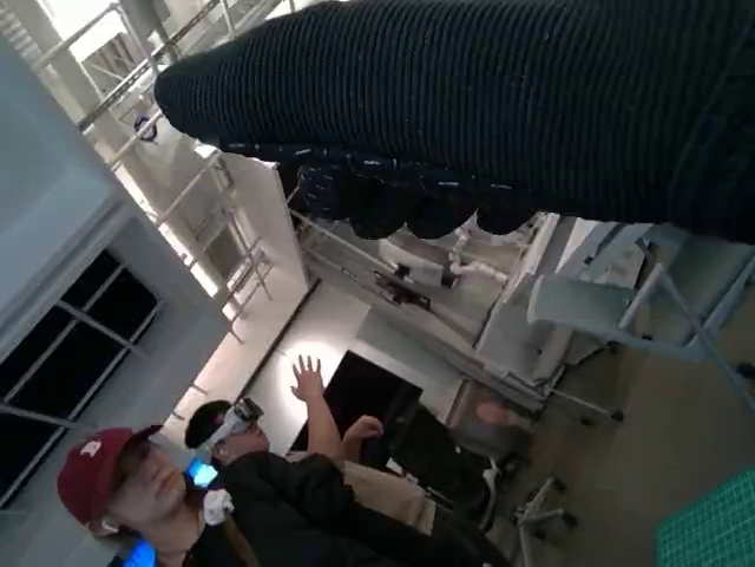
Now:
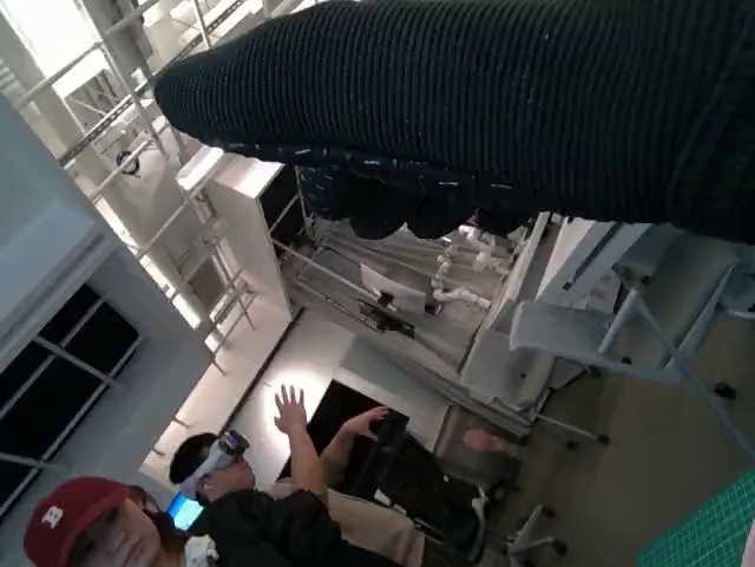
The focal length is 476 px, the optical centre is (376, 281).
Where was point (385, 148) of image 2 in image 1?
on the gripper
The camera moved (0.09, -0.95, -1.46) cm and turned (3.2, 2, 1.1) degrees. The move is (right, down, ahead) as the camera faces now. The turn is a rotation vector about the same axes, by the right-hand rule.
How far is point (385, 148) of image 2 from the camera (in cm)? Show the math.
Match in image 1: it moves with the camera, so can't triangulate
Estimated depth ≈ 7.8 cm
